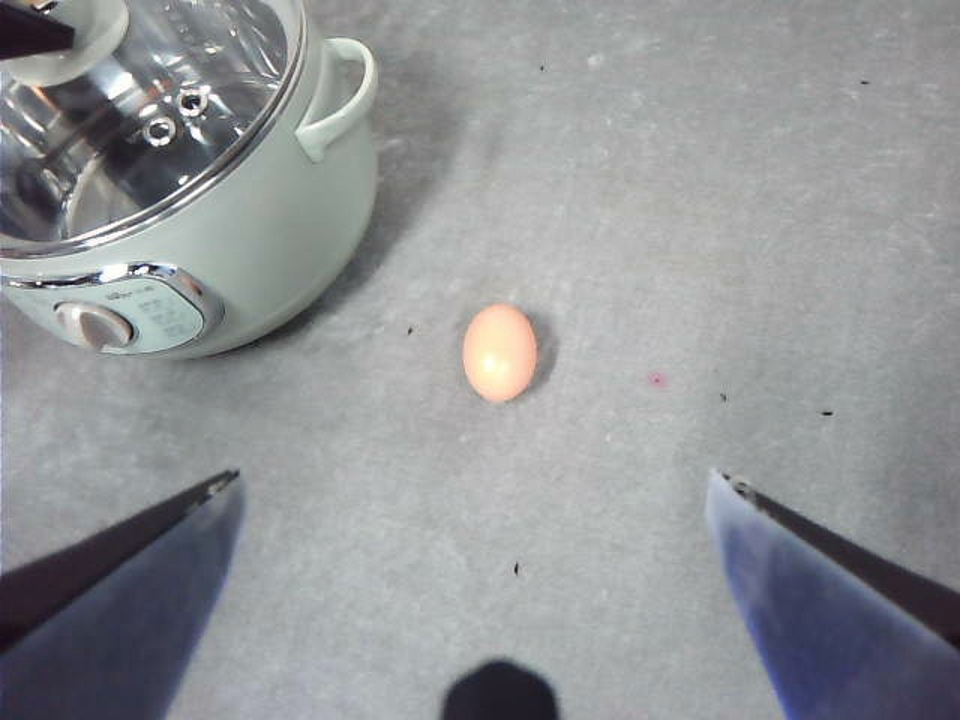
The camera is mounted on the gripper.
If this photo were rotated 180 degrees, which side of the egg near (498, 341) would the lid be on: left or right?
right

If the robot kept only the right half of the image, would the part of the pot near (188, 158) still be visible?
no

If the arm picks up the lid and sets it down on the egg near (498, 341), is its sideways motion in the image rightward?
yes

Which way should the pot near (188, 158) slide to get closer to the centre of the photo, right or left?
right

